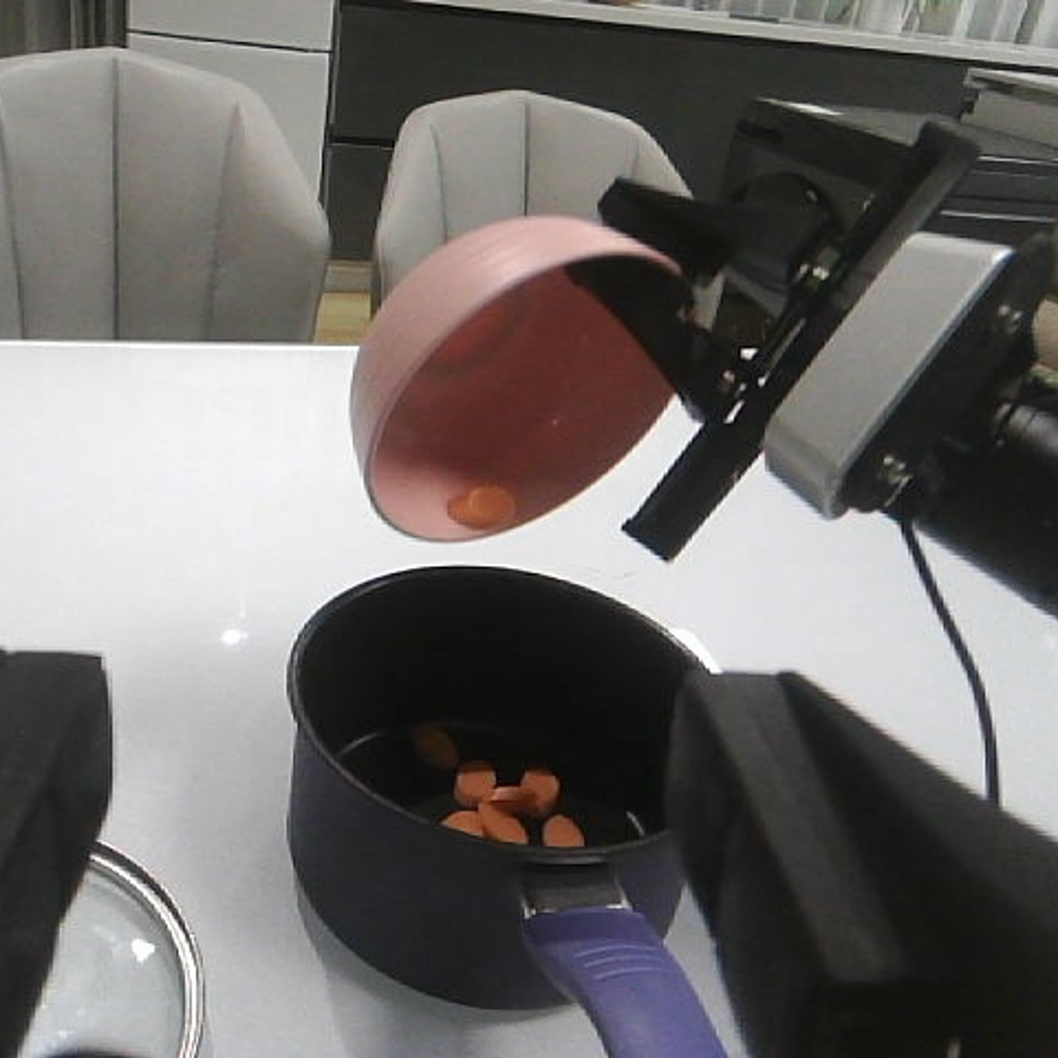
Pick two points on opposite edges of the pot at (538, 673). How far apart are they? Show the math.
True size ≈ 17.1 cm
Edges: (486, 567), (508, 1007)
Apparent size = √((508 - 486)² + (1007 - 567)²) = 441 px
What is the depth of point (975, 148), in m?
0.315
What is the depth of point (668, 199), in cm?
36.7
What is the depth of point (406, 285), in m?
0.353
